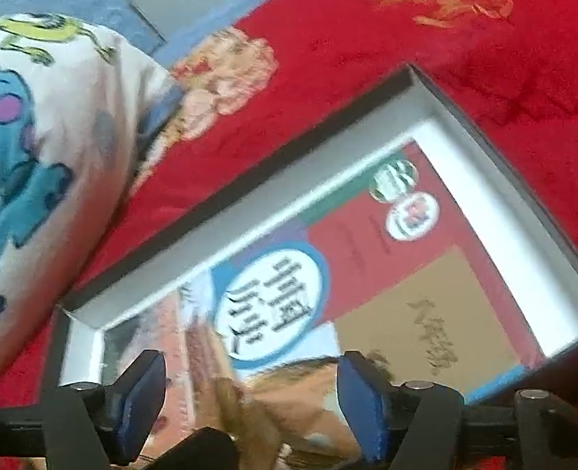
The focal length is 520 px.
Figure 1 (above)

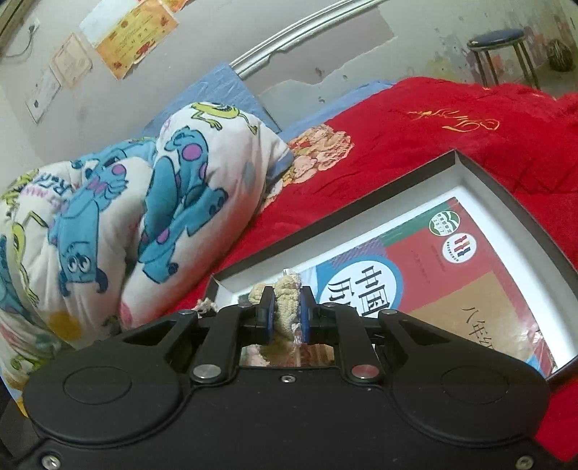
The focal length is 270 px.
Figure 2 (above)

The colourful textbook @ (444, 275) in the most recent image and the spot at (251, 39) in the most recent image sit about 1.162 metres from each other.
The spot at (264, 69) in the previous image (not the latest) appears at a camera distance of 0.557 metres.
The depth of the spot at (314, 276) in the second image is 0.272 metres.
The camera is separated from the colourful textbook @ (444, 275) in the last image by 0.180 metres.
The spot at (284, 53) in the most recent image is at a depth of 0.978 metres.
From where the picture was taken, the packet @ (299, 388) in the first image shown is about 0.195 metres away.
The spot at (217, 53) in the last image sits 0.952 metres from the camera.
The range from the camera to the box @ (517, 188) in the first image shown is 0.211 metres.
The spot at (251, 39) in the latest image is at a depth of 0.938 metres.
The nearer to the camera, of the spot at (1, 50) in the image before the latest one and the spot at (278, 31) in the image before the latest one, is the spot at (1, 50) in the image before the latest one.
